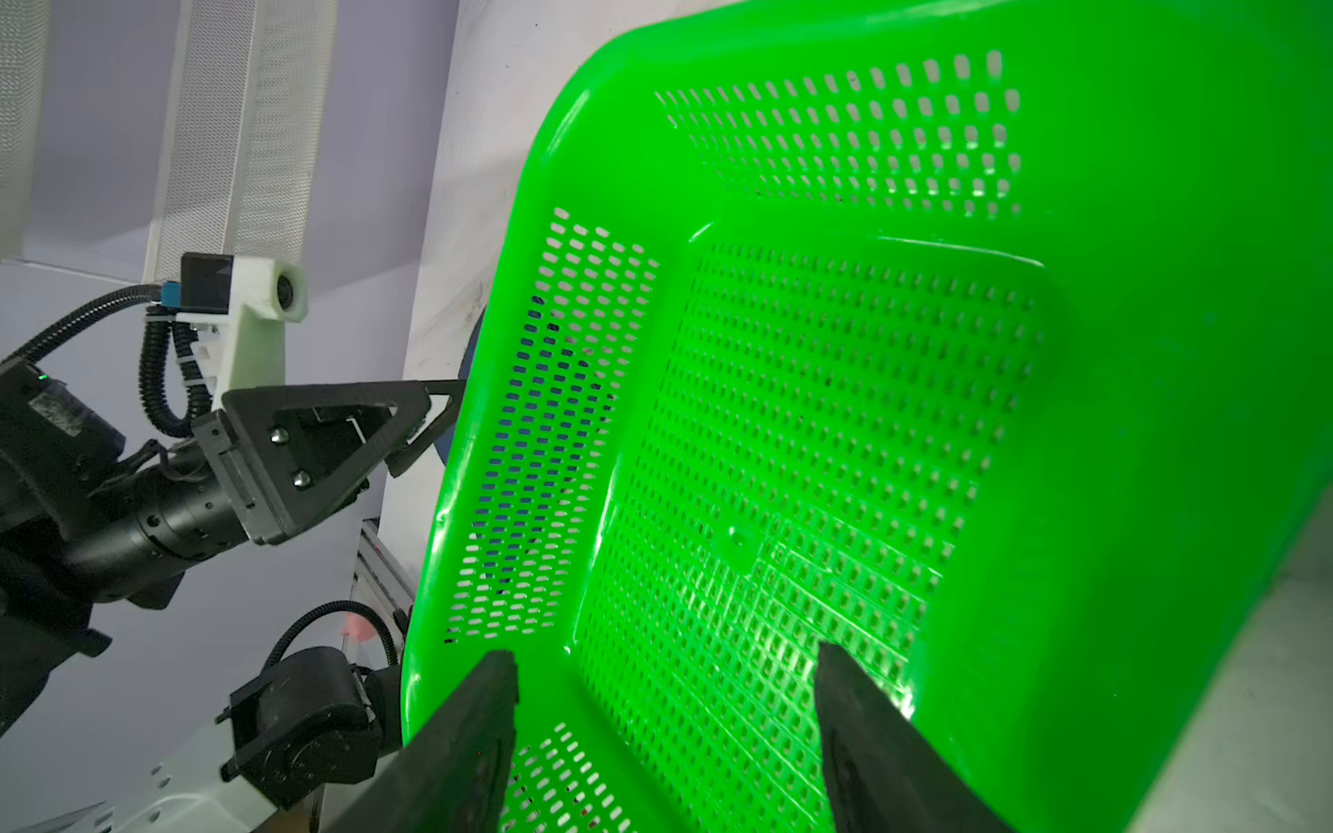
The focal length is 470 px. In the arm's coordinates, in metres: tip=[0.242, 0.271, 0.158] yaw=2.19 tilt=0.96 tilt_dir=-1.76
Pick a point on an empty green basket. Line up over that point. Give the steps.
Empty green basket: at (533, 181)
Spot straight below the gripper: (885, 577)
Error right in the image: about -0.110 m
Error up in the image: about 0.168 m
Image right, in the arm's axes = (cos(yaw), sin(yaw)) = (cos(2.19), sin(2.19)) = (-0.580, 0.814)
Image up, in the arm's axes = (-sin(yaw), cos(yaw)) = (-0.814, -0.580)
Move = error right * image right + error up * image up = -0.110 * (-0.580, 0.814) + 0.168 * (-0.814, -0.580) = (-0.073, -0.187) m
New position = tip + move = (0.242, 0.271) + (-0.073, -0.187) = (0.169, 0.084) m
Distance to move = sqrt((-0.073)^2 + (-0.187)^2) = 0.201 m
Lined up to begin with (within 0.02 m)? 0.201 >= 0.02, so no
